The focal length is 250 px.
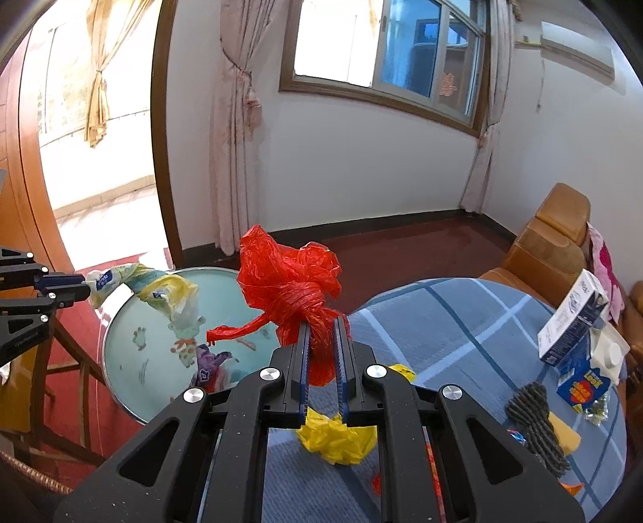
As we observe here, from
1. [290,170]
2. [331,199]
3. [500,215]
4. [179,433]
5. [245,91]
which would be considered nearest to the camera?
[179,433]

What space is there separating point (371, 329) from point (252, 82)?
1.076 m

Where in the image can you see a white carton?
[574,321]

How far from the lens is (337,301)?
3.805 ft

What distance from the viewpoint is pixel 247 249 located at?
0.443 feet

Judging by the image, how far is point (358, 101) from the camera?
3.620 ft

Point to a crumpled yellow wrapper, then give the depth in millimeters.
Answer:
[337,436], 123 millimeters

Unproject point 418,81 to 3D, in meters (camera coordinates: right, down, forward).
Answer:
(0.674, -1.230, 1.233)

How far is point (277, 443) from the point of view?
0.144 metres

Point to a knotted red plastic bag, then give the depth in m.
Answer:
[289, 282], 0.126 m

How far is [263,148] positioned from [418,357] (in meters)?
1.100

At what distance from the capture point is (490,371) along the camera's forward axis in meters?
0.211

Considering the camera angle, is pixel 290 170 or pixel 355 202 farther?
pixel 355 202

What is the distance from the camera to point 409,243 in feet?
5.561

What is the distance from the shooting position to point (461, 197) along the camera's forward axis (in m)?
2.073

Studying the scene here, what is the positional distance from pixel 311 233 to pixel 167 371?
1243 mm

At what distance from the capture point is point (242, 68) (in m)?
0.689

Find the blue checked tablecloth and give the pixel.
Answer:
(462, 321)

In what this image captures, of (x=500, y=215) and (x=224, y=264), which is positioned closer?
(x=224, y=264)

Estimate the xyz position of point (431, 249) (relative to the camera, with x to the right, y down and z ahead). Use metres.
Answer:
(0.819, -0.104, 1.667)

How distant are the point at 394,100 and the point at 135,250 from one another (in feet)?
6.056
